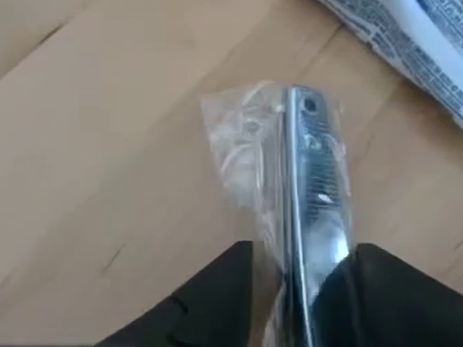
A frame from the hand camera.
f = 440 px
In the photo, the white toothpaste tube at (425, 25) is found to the right of the gripper.
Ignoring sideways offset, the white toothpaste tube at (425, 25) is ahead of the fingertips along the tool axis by 0.8 inches.
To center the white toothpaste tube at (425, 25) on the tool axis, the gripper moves 1.1 inches right and 2.1 inches up.
